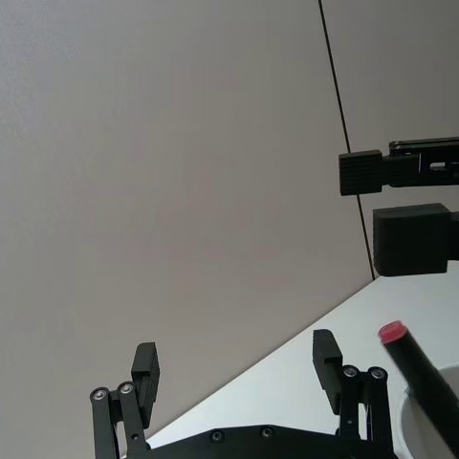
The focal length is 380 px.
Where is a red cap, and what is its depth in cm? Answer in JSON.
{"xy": [394, 330], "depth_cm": 18.5}
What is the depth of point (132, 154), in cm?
33.3
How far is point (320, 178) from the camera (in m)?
0.443
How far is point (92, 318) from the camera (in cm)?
33.3
